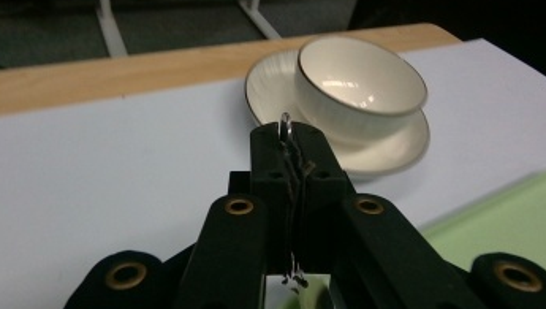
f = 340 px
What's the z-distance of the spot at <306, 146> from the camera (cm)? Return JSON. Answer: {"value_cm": 9.7}
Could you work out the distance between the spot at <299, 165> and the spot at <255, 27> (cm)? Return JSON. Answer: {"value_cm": 183.4}
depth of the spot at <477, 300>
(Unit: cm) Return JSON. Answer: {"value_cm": 5.2}
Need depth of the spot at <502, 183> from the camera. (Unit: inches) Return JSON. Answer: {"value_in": 13.7}
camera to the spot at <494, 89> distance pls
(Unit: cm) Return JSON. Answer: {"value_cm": 48.5}
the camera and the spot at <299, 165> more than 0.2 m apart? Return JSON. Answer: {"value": false}
